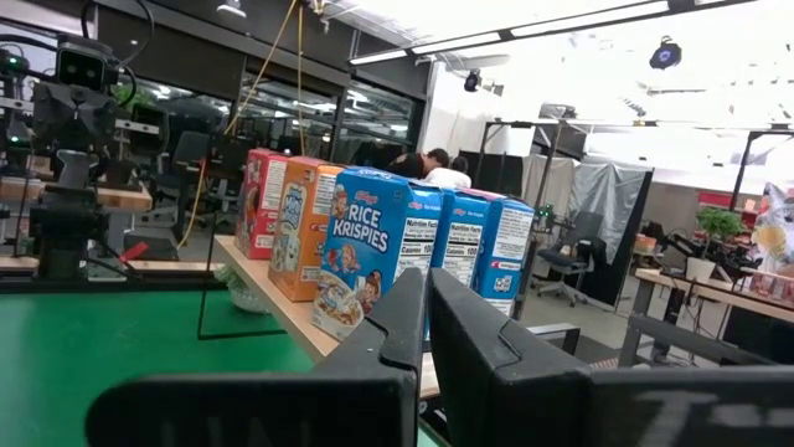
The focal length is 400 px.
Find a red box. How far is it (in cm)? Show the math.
Position in the image: (266, 165)
Endpoints: (250, 258), (268, 151)
Span in the image = sqrt((268 - 250)**2 + (258 - 151)**2) = 109 px
True span ~ 12.2 cm
Distance = focal length * true span / span in the image = 400 * 12.2 / 109 = 44.8 cm
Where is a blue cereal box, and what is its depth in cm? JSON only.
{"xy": [385, 206], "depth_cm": 26.9}
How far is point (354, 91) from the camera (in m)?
4.405
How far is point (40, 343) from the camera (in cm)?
44.7
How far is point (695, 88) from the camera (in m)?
3.751
